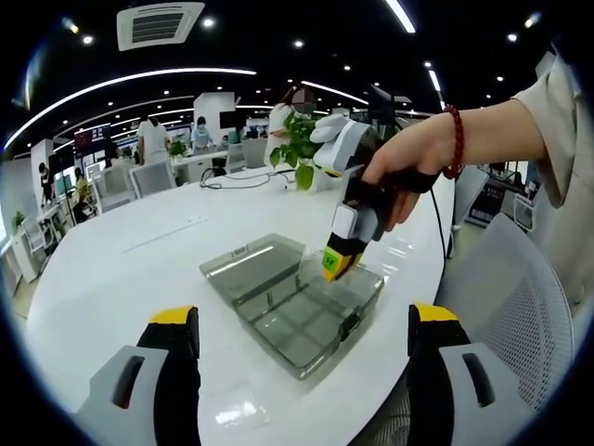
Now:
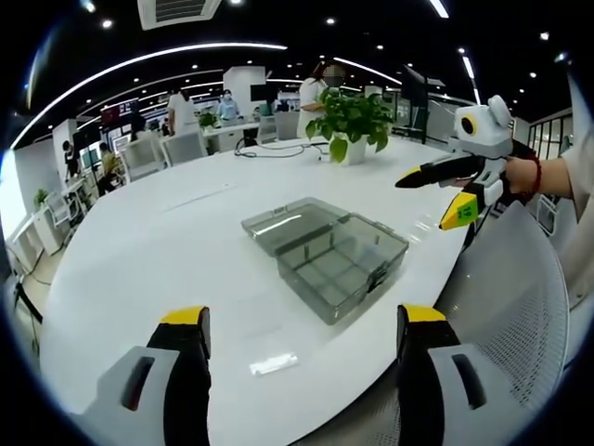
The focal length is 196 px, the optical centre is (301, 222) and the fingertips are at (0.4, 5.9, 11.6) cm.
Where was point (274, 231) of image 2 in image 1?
[235, 276]
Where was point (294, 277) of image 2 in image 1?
[254, 331]
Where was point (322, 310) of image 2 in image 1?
[289, 367]
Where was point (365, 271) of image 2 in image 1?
[337, 315]
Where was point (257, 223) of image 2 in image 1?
[217, 266]
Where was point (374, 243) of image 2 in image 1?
[345, 282]
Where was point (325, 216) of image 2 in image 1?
[289, 255]
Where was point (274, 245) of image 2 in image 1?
[234, 293]
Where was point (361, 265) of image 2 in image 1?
[332, 308]
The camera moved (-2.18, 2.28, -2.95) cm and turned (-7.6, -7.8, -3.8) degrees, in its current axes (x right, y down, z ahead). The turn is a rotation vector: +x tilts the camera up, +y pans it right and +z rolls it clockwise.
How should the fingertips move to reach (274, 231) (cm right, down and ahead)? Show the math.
In image 1: (235, 276)
Lens distortion: too large to triangulate
Depth ≈ 31.9 cm
Right of the camera ≈ -4.5 cm
Down from the camera ≈ 1.6 cm
From the fingertips = (right, down, depth) - fingertips = (-4.5, 1.6, 31.9) - (0.4, 5.9, 11.6) = (-4.9, -4.3, 20.3) cm
Between the fingers? no
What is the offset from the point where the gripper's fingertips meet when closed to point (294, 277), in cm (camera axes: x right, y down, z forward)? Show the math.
In image 1: (254, 331)
Lens distortion: too large to triangulate
Depth ≈ 21.7 cm
Right of the camera ≈ -0.8 cm
Down from the camera ≈ 6.3 cm
From the fingertips = (right, down, depth) - fingertips = (-0.8, 6.3, 21.7) - (0.4, 5.9, 11.6) = (-1.2, 0.4, 10.1) cm
Between the fingers? no
